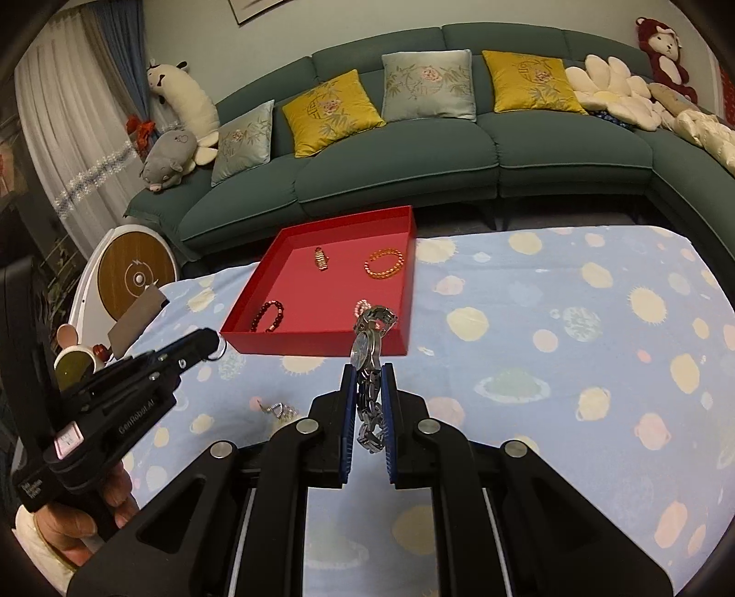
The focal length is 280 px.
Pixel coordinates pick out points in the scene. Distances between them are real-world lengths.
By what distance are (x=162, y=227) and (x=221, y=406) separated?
4.226 ft

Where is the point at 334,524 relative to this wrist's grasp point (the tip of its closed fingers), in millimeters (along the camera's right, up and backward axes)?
(-31, -164, -60)

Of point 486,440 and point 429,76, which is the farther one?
point 429,76

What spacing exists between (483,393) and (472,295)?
0.13 metres

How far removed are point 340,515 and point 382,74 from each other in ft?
5.20

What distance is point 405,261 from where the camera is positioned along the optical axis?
1.111ft

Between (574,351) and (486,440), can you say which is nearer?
(486,440)

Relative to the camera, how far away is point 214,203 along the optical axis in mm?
1096

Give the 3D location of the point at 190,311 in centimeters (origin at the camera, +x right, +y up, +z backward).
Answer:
(-36.0, -2.7, -49.4)

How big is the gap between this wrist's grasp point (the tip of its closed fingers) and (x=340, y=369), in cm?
19.0

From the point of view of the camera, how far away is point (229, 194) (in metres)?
1.09

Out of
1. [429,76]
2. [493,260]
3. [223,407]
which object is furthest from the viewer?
[429,76]

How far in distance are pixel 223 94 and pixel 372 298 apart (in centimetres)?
192.5

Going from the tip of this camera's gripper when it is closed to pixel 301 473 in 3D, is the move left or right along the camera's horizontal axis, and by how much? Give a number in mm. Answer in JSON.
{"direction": "left", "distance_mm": 17}

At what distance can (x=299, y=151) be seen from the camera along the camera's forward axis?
1139 millimetres

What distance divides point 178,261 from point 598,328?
164.5cm

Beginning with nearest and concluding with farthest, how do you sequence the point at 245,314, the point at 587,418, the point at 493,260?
the point at 587,418 → the point at 493,260 → the point at 245,314

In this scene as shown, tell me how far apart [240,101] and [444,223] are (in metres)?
1.44

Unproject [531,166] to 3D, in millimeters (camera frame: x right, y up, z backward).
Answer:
(519, 419, -718)

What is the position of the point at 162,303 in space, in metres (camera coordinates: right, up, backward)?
(-0.496, -0.014, -0.553)

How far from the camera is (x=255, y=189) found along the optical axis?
3.356 ft

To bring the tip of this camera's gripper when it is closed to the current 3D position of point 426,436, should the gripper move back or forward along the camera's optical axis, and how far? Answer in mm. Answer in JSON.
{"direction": "back", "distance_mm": 58}

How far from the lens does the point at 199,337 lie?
16.3 centimetres

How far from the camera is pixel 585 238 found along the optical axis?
33.4 cm

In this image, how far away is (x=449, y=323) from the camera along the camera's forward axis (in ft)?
1.03

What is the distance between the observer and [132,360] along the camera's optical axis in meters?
0.15

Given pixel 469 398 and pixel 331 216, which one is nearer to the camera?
pixel 469 398
